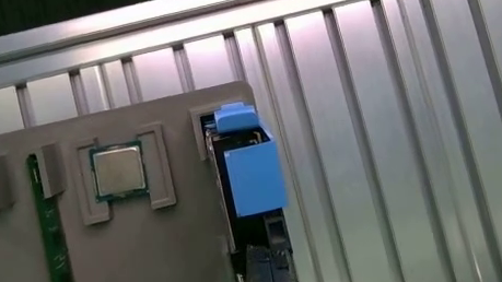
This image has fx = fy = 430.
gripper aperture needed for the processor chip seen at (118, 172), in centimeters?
3.4
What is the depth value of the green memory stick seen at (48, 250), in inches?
11.0
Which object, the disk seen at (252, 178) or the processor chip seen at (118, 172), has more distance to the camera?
processor chip
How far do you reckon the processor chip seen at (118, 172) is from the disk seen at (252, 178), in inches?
6.3
